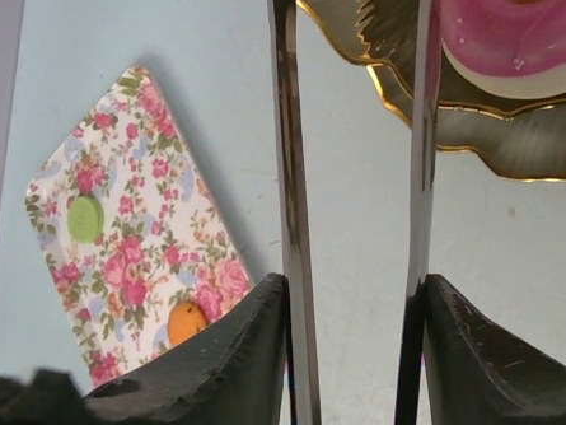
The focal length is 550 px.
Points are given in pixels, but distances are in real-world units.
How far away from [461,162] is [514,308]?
0.096m

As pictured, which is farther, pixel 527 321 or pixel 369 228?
pixel 369 228

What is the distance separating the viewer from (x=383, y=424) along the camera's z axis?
36.8 centimetres

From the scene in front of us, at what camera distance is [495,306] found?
323mm

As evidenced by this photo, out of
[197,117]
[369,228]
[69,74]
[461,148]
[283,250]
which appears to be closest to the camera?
[461,148]

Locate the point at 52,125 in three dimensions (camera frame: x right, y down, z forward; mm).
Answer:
(-230, -88, 592)

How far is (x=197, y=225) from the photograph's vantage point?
467 millimetres

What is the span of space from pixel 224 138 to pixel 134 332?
198mm

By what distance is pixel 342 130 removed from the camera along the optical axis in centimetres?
38.8

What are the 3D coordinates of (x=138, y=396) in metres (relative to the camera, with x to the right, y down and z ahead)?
(-0.019, 0.024, 0.075)

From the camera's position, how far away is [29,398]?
0.045 meters

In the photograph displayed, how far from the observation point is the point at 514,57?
0.557 feet

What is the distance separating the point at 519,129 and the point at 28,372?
0.557 m

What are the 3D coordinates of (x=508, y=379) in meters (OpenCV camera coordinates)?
(0.033, 0.024, 0.075)

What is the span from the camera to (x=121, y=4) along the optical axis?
0.528m

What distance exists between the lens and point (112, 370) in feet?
1.742

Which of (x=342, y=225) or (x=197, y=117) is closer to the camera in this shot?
(x=342, y=225)

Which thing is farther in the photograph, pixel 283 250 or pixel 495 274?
pixel 283 250

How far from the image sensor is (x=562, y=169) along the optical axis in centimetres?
27.1

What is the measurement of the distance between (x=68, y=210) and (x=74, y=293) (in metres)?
0.081

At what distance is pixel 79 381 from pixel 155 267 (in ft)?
0.531

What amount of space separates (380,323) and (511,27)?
0.794ft

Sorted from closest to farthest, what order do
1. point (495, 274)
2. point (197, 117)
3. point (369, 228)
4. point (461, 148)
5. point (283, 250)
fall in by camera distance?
point (461, 148) → point (495, 274) → point (369, 228) → point (283, 250) → point (197, 117)
